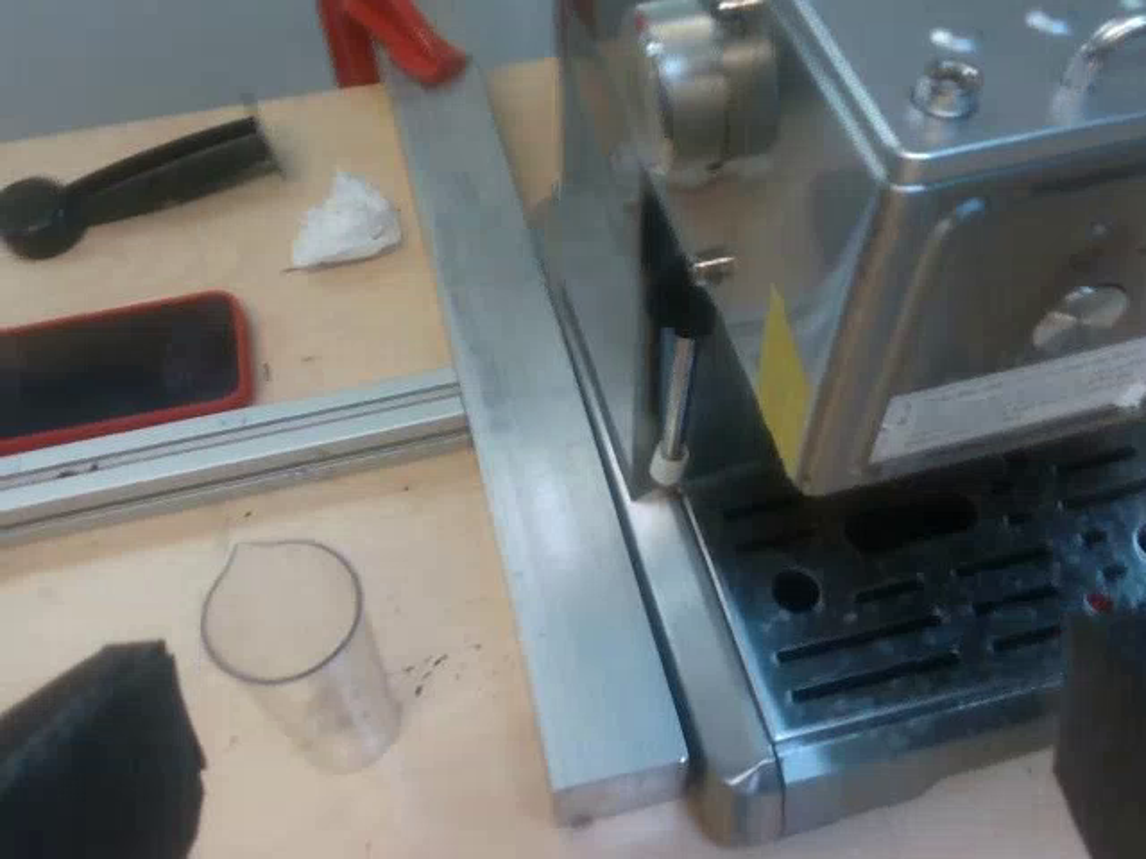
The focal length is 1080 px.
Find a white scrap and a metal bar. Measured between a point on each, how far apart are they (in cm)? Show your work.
White scrap: at (355, 224), depth ≈ 58.9 cm
Metal bar: at (602, 702), depth ≈ 40.6 cm
Difference across the image ≈ 25.4 cm
Depth difference = 58.9 − 40.6 = 18.3 cm
Distance = √(difference across the image² + depth difference²) = √(25.4² + 18.3²) = 31.3 cm
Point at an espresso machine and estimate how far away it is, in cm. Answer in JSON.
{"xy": [842, 231], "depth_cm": 19.2}
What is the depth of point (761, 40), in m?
0.208
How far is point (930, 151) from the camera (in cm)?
16.8
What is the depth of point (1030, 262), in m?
0.193
